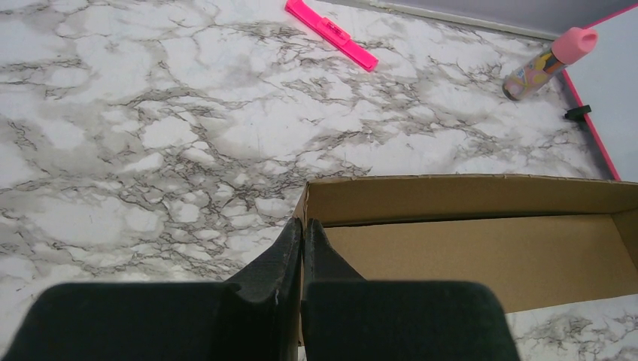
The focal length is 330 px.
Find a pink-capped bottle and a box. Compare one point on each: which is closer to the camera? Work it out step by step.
Pink-capped bottle: pixel (575, 44), depth ≈ 43.7 cm
Box: pixel (530, 235), depth ≈ 22.2 cm
Depths: 22.2 < 43.7
Closer to the camera: box
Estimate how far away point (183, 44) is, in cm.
41.6
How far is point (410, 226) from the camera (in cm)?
20.3
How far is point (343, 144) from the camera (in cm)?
42.7
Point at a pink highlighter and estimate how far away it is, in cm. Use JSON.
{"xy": [320, 24], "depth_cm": 47.5}
